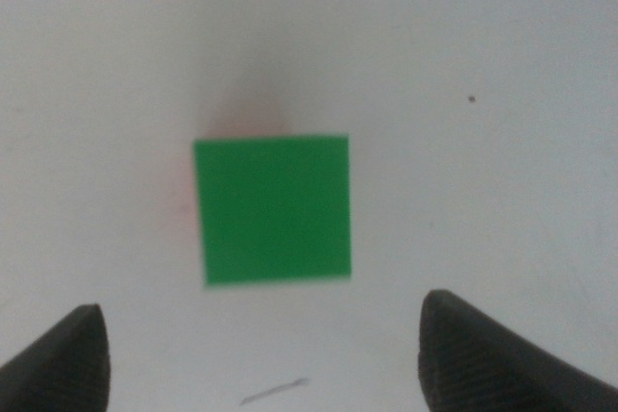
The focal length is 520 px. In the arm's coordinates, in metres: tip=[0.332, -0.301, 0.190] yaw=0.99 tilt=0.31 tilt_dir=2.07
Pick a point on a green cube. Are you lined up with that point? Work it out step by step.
Green cube: pixel (272, 181)
Going straight down, the gripper lands at: (243, 292)
Error right in the picture ≈ 0.010 m
Error up in the picture ≈ 0.035 m
Picture right, in the arm's axes = (cos(yaw), sin(yaw)) = (cos(0.99), sin(0.99)) = (0.549, 0.836)
Picture up, in the arm's axes = (-sin(yaw), cos(yaw)) = (-0.836, 0.549)
Move = error right × picture right + error up × picture up = 0.010 × (0.549, 0.836) + 0.035 × (-0.836, 0.549) = (-0.024, 0.028) m
Target = tip + move = (0.332, -0.301) + (-0.024, 0.028) = (0.308, -0.273) m
Length of the move = √((-0.024)² + 0.028²) = 0.037 m
Lined up (within 0.02 m)? 0.037 ≥ 0.02, so no
